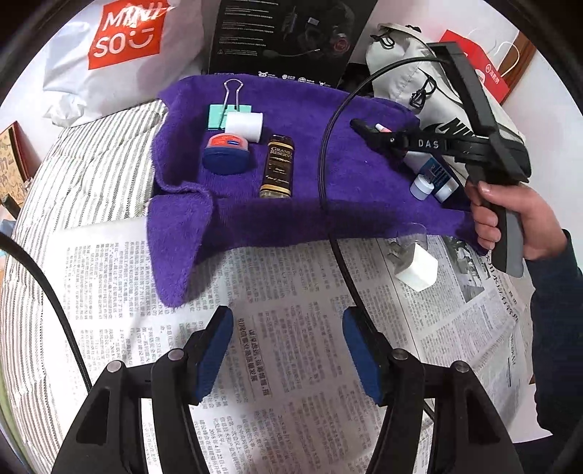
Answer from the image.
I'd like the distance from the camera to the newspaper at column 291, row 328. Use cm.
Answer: 12.9 centimetres
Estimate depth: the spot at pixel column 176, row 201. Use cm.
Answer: 10.2 centimetres
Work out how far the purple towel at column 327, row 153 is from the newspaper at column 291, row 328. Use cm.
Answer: 17.0 centimetres
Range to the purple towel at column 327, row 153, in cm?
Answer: 20.7 centimetres
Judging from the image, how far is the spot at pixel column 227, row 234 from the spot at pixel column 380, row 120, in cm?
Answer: 29.6 centimetres
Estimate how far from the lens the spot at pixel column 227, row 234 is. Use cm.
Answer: 12.7 centimetres
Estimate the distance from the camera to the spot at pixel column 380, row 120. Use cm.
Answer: 27.3 centimetres
